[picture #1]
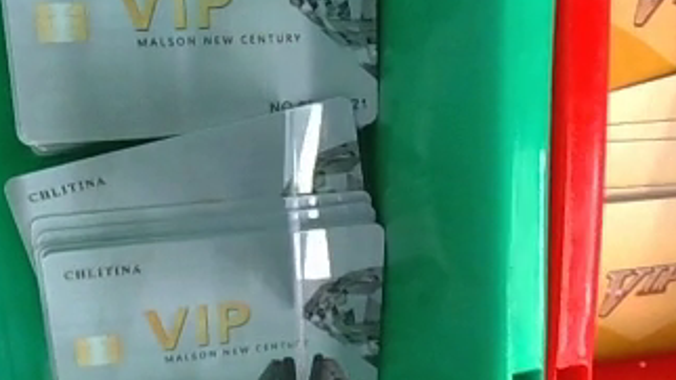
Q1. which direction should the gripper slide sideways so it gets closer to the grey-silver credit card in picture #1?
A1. Left.

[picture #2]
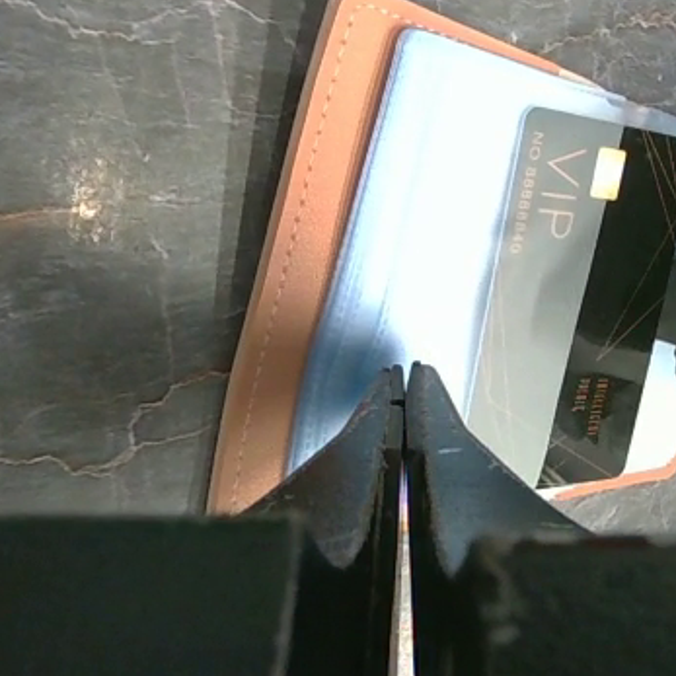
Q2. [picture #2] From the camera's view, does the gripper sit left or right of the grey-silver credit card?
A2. Left.

